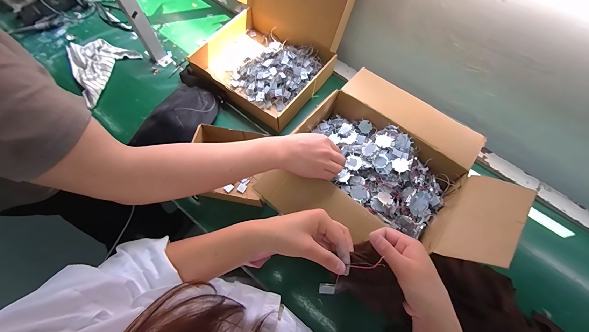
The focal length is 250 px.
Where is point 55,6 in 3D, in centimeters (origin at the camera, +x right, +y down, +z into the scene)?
(-87.9, -58.7, 93.5)

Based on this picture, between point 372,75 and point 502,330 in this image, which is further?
point 372,75

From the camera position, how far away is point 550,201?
2.190ft

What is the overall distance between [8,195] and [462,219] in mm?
861

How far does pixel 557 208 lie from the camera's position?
66.1 centimetres

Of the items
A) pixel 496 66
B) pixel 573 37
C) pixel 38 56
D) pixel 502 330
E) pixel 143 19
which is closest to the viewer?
pixel 502 330

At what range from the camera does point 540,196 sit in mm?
673

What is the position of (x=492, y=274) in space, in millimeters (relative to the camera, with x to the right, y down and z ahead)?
(457, 249, 586)

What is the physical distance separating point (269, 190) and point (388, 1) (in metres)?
0.589

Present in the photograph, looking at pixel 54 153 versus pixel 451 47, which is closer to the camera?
pixel 54 153

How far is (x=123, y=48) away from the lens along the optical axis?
34.87 inches

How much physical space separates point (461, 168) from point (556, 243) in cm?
38.1

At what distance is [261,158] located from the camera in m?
0.416

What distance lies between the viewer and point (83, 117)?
294mm

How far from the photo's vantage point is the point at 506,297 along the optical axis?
530 mm

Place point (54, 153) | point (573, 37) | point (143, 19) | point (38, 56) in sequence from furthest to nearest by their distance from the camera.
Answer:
point (38, 56), point (143, 19), point (573, 37), point (54, 153)

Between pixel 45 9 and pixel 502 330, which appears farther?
pixel 45 9

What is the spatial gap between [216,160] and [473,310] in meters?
0.565

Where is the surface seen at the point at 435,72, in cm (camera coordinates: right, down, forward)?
(41.4, -27.5, 74.8)

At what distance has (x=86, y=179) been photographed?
304mm

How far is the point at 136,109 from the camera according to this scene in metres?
0.782

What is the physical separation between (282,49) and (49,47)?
2.714 ft

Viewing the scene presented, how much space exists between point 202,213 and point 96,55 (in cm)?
67.7
